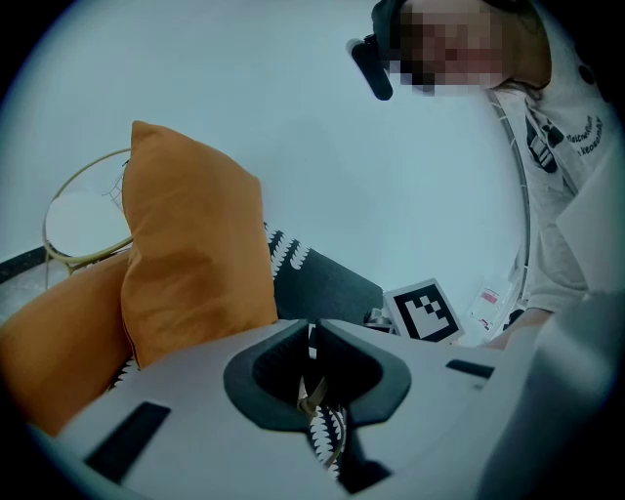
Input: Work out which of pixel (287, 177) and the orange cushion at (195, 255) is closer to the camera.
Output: the orange cushion at (195, 255)
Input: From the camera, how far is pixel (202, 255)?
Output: about 19.0 cm
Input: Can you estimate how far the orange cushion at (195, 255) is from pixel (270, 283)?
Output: about 23.3 cm
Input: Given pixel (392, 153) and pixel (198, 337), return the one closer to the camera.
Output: pixel (198, 337)
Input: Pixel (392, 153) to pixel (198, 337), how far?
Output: about 87.9 cm
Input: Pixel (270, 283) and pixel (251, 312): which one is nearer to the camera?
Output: pixel (251, 312)
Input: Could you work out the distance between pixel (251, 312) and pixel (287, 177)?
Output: about 47.7 cm
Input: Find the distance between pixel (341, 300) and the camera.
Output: about 59.5 cm
